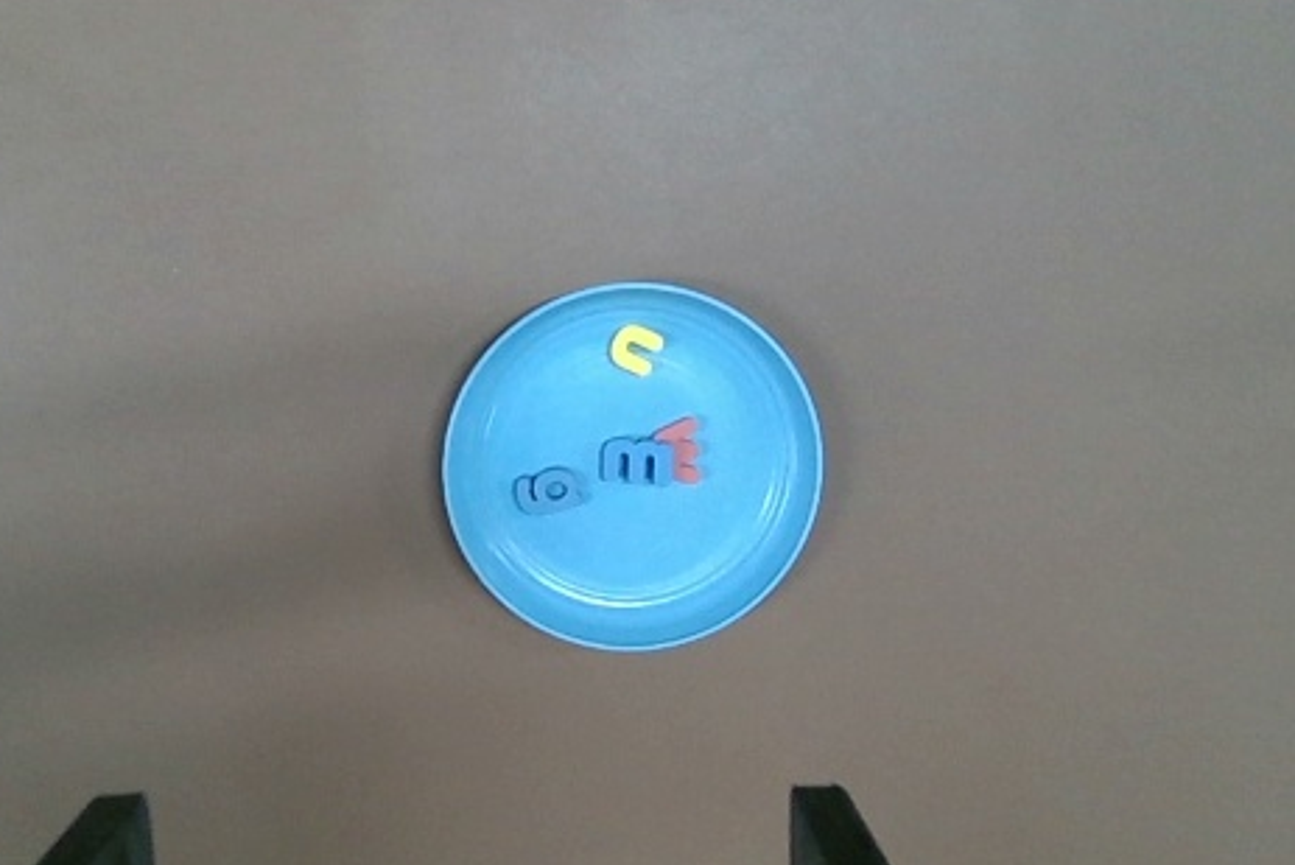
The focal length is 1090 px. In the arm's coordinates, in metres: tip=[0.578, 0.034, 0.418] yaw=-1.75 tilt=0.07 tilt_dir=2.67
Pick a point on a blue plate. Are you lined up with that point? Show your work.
Blue plate: pixel (630, 463)
Spot straight below the gripper: (533, 377)
Gap right in the picture ≈ 0.051 m
Gap up in the picture ≈ -0.047 m
Picture right, in the arm's axes = (cos(yaw), sin(yaw)) = (cos(-1.75), sin(-1.75)) = (-0.178, -0.984)
Picture up, in the arm's axes = (-sin(yaw), cos(yaw)) = (0.984, -0.178)
Move = gap right * picture right + gap up * picture up = 0.051 * (-0.178, -0.984) + (-0.047) * (0.984, -0.178) = (-0.055, -0.042) m
New position = tip + move = (0.578, 0.034) + (-0.055, -0.042) = (0.523, -0.008) m
Distance to move = sqrt((-0.055)^2 + (-0.042)^2) = 0.069 m
Lined up (within 0.02 m)? 0.069 >= 0.02, so no
